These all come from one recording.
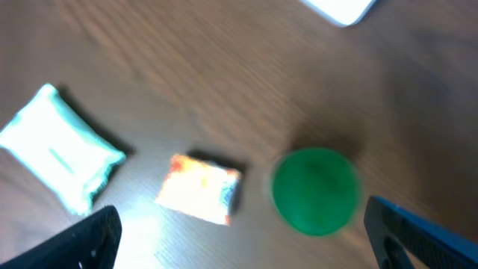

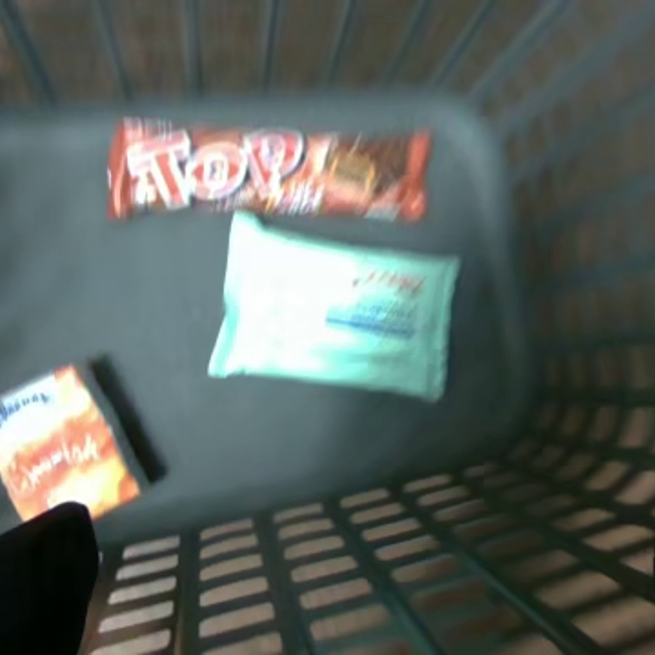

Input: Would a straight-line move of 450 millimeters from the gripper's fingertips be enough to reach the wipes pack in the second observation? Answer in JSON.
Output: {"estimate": true}
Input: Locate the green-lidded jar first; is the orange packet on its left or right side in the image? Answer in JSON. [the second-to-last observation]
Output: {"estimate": "left"}
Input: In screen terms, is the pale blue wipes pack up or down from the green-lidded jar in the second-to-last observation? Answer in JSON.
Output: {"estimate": "up"}
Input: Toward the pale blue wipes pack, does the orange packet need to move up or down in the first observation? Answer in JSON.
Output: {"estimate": "up"}
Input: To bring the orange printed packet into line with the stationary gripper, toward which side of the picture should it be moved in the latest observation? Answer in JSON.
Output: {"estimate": "right"}
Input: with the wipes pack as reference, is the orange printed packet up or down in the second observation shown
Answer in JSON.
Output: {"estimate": "down"}
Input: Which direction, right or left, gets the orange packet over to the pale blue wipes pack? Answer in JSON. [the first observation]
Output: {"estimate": "left"}
